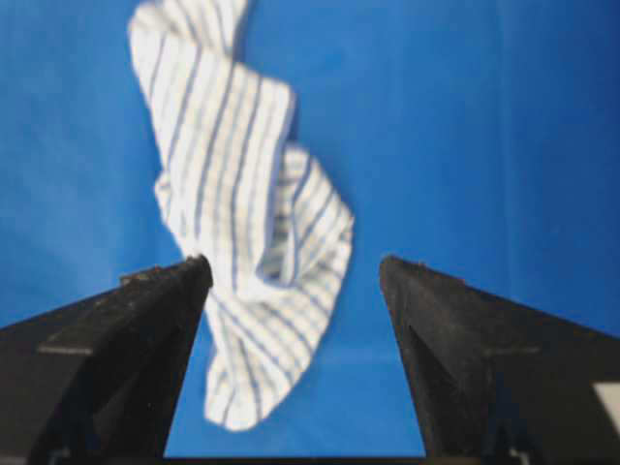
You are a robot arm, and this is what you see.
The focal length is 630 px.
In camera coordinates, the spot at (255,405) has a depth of 44.0 cm.
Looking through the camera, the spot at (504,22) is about 53.4 cm away.
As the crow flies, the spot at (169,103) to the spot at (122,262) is 12.2 cm.
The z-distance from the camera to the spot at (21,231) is 44.9 cm.
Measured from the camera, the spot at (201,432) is 45.4 cm away.
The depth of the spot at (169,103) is 46.5 cm.
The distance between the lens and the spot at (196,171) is 45.9 cm.
